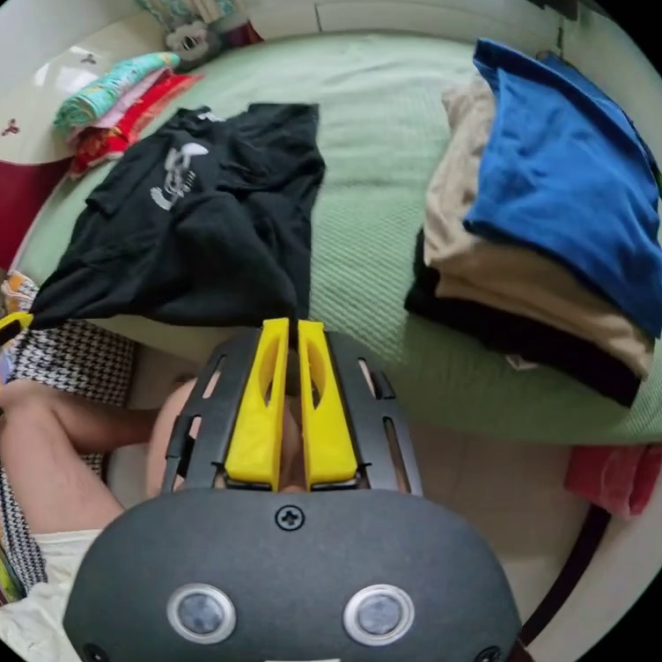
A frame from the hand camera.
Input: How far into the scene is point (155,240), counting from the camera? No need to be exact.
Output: 32cm
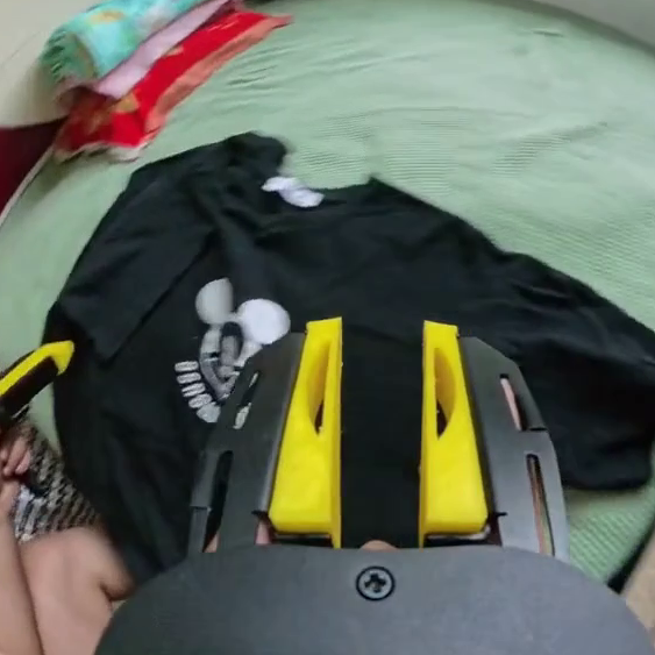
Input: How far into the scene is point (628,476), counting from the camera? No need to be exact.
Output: 18cm
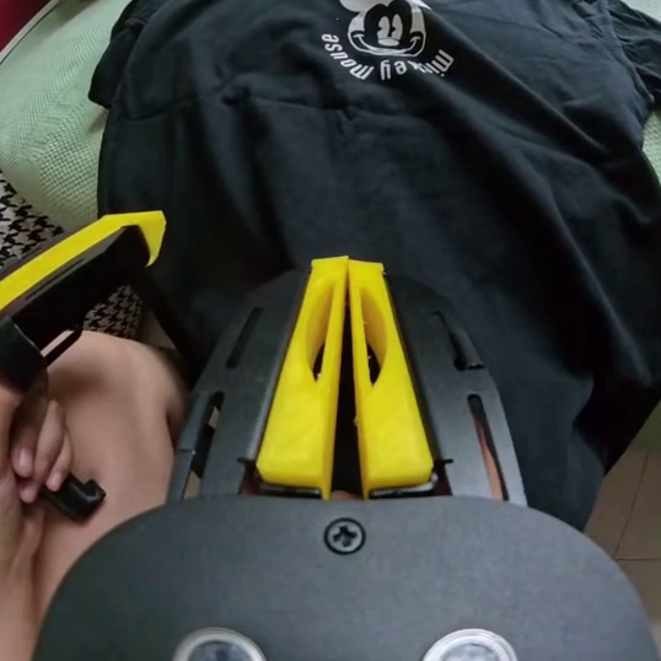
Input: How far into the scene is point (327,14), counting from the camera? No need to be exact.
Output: 25cm
